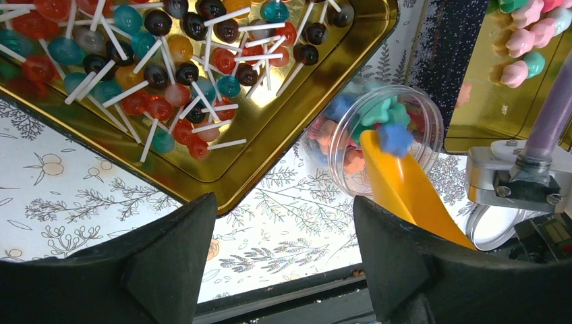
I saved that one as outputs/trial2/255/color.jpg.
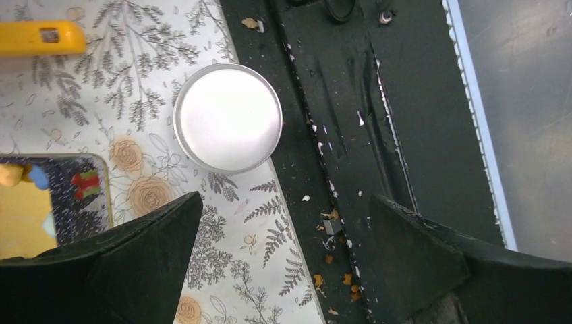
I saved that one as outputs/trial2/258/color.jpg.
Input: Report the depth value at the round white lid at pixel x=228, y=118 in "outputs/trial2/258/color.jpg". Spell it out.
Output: twenty-three centimetres
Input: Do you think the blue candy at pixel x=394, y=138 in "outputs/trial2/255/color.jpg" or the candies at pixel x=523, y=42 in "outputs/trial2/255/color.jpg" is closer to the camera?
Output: the blue candy
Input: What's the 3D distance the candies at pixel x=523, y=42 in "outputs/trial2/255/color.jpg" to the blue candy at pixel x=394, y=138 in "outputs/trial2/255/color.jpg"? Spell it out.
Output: eighteen centimetres
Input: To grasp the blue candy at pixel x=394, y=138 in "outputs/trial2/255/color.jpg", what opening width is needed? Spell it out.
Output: two centimetres
